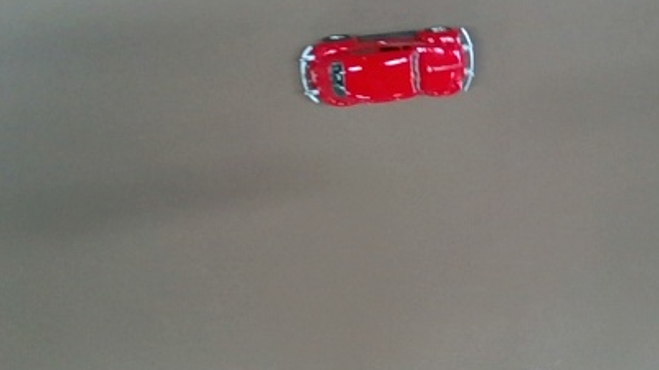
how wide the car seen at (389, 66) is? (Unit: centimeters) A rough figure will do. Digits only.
5
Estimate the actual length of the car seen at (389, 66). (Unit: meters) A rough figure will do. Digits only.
0.12
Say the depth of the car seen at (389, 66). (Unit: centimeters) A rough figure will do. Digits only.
42
